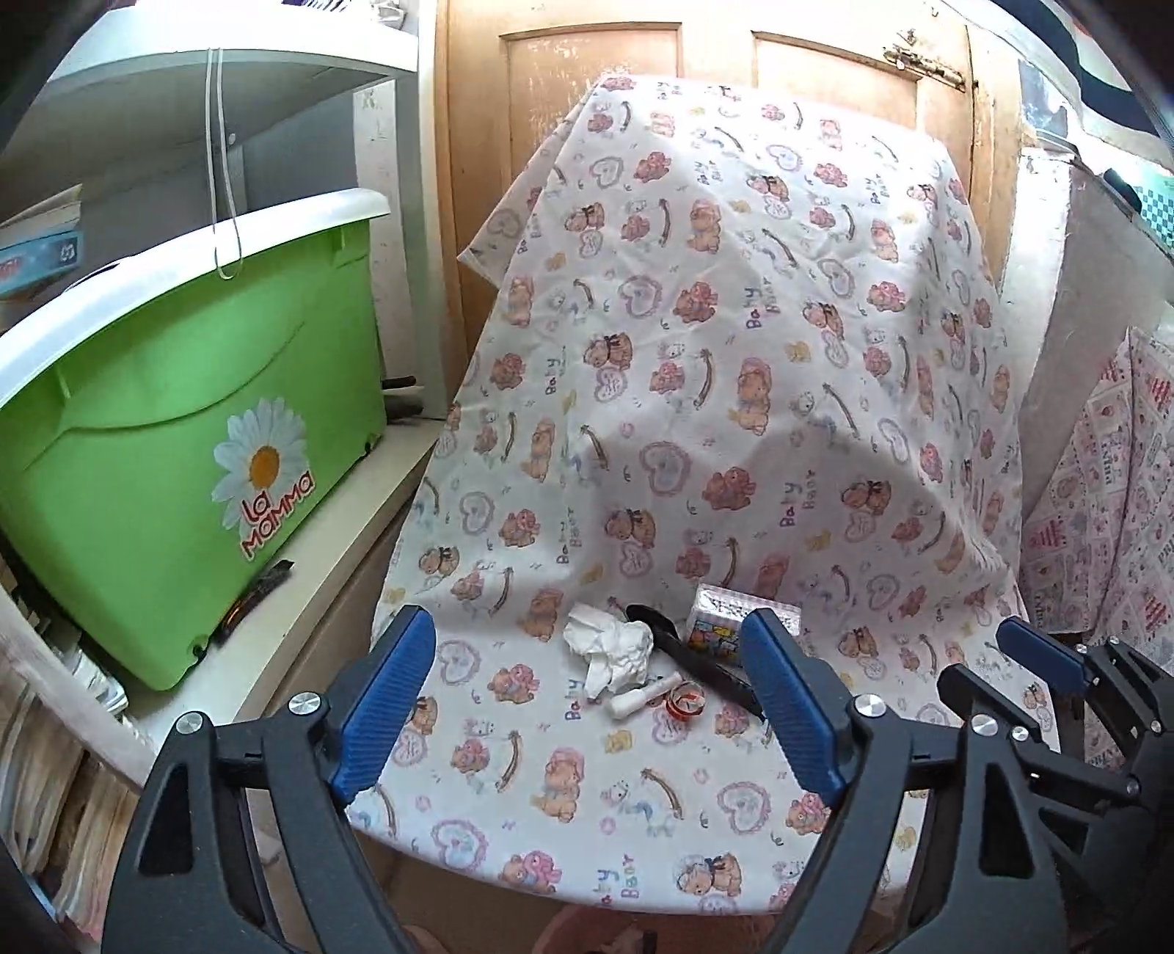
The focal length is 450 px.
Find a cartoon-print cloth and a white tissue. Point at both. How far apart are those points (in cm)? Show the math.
Cartoon-print cloth: at (739, 365), depth ~ 27.0 cm
White tissue: at (617, 647), depth ~ 28.4 cm
Difference across the image ~ 20.0 cm
Depth difference = 28.4 - 27.0 = 1.4 cm
Total distance = sqrt(difference across the image**2 + depth difference**2) = sqrt(20.0**2 + 1.4**2) = 20.0 cm
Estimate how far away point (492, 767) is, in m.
0.233
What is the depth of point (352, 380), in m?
0.395
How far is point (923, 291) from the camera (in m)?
0.263
